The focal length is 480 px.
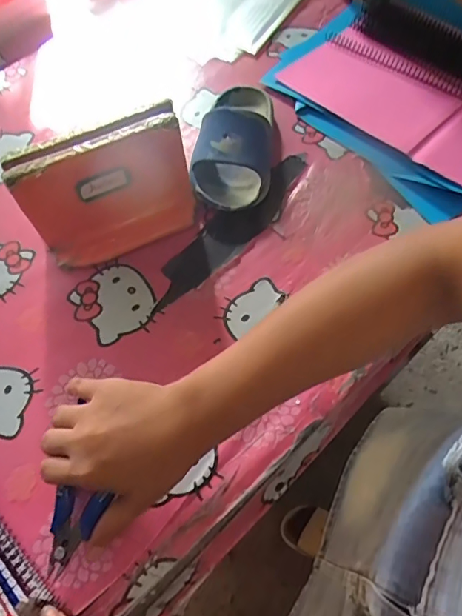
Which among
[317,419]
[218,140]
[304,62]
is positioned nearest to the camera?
[317,419]

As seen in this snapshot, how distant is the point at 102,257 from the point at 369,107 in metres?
0.48

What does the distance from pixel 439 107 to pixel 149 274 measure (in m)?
0.43

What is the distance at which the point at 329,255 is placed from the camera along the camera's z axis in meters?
0.48

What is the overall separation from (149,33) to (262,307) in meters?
0.59

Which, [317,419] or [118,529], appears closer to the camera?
[118,529]

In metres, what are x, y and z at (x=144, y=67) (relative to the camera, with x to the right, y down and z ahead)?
(-0.151, -0.417, 0.828)

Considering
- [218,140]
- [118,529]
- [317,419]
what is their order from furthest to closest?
[218,140] → [317,419] → [118,529]

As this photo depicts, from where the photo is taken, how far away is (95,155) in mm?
415

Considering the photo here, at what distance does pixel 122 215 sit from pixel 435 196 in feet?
1.05

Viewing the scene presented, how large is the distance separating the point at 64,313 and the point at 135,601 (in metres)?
0.25

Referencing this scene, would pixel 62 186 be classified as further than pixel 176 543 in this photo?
Yes

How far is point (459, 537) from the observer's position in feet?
1.04

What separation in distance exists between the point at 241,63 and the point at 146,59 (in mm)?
266

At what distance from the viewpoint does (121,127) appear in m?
0.42

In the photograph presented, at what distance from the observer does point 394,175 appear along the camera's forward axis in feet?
1.69

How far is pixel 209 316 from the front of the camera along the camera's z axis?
0.45 metres

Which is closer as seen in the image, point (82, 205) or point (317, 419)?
point (317, 419)

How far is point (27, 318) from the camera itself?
46.1cm

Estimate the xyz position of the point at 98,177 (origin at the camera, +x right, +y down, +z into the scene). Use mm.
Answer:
(-120, -119, 435)

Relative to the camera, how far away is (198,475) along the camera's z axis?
38.3 cm

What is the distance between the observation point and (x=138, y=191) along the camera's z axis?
461 millimetres

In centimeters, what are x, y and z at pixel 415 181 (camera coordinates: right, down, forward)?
(19.5, -13.4, 50.5)
